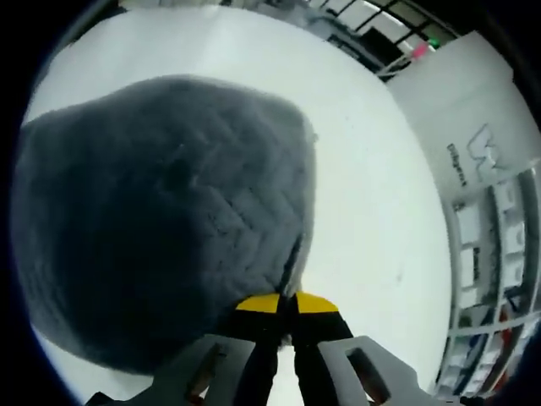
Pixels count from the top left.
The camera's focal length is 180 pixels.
Input: For this image, determine the depth of the towel @ (161, 211). Measure in inches. Return JSON.
Output: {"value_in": 3.3}
Input: Please compute the straight-line distance between the surface at (180, 118) and the towel @ (161, 211). Measure in inches. Return JSON.
Output: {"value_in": 2.7}
Input: Any idea how far the surface at (289, 281) is from the surface at (237, 83) in inches? Return JSON.
Output: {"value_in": 7.7}
